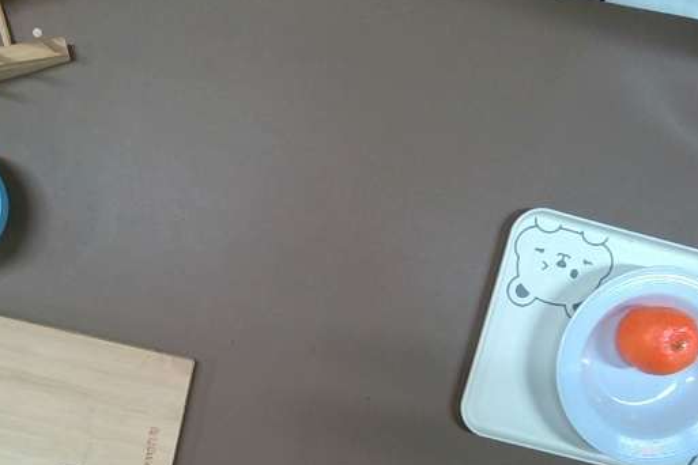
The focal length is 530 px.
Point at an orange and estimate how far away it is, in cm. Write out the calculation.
Position in the image: (657, 337)
Edges: (659, 306), (659, 374)
Size in the image = 374 - 306 = 68 px
Real size ~ 7.2 cm
Distance from the camera = focal length * real size / size in the image = 530 * 7.2 / 68 = 56.1 cm
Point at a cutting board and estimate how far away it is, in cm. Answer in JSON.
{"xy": [44, 399], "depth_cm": 59.1}
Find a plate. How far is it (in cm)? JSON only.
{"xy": [640, 418], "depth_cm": 60.5}
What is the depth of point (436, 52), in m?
0.58
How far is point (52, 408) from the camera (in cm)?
59.2
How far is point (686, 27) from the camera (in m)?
0.58
